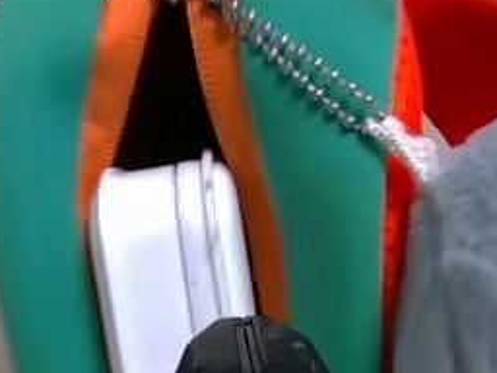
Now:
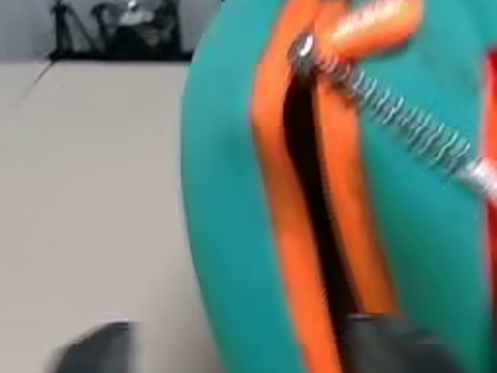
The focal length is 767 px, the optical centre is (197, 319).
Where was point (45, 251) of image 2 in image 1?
out of view
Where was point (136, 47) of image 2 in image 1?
hidden
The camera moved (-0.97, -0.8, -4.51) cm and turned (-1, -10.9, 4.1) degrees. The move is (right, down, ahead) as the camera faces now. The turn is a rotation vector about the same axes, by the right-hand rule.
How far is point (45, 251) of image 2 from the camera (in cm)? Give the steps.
Match in image 1: out of view, so can't triangulate
Depth by eye ≈ 54.3 cm
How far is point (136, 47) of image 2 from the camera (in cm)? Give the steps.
Match in image 1: hidden, so can't triangulate
Depth by eye ≈ 245.9 cm
